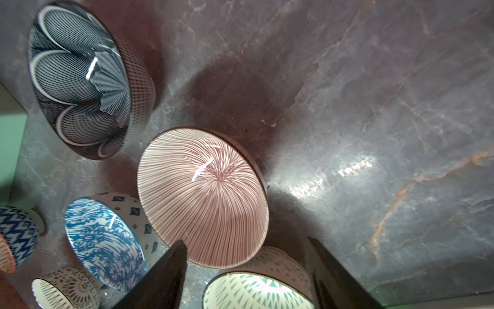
Q1. On which side, left or right, of the fingers is the green lattice bowl at (280, 274)? Answer in JSON.
A1. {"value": "right"}

Q2. Is 490 millimetres more than the distance from the fingertips to the blue-white bowl at (103, 240)? Answer in JSON.
A2. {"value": true}

Q3. how much further forward from the fingertips to the green lattice bowl at (280, 274)
Give it in mm. Answer in JSON.
A3. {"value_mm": 20}

